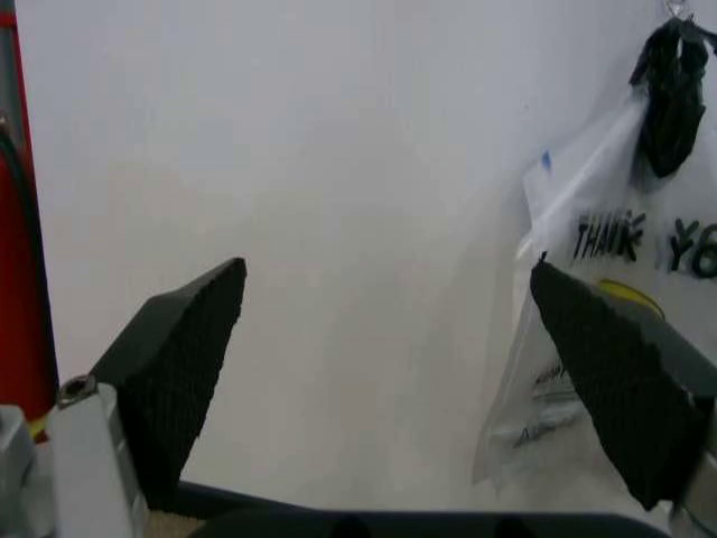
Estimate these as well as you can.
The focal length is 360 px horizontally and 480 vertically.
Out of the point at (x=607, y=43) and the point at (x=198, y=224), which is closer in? The point at (x=607, y=43)
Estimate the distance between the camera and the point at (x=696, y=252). 40.8 centimeters
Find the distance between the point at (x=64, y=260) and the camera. 53.4 centimeters
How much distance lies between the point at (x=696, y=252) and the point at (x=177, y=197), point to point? 63.9 centimeters
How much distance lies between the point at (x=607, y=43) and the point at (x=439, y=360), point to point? 35.1 centimeters
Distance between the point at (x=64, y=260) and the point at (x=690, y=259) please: 82.4 centimeters
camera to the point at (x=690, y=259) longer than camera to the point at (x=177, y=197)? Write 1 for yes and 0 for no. 0
